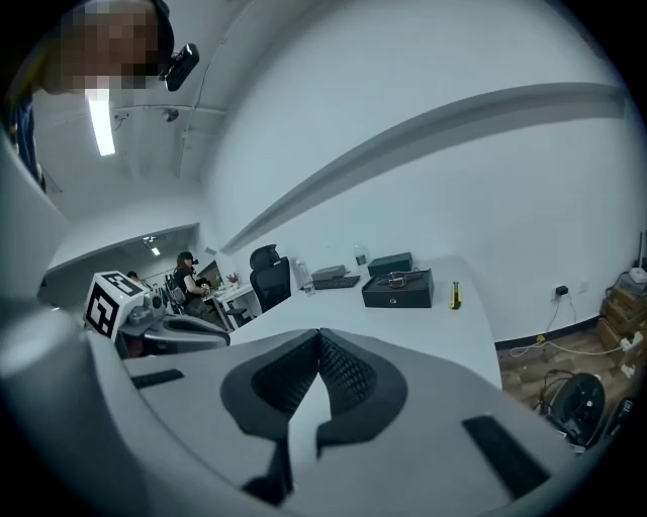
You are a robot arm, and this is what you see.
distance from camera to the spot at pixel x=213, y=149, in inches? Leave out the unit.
69.2
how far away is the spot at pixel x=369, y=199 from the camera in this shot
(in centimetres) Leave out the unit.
90.6
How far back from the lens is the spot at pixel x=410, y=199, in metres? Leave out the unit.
0.764
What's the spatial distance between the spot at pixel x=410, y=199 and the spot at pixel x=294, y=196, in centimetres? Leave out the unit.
88.4
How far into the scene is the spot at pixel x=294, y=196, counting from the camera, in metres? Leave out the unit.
1.235
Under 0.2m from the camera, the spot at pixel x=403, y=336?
no
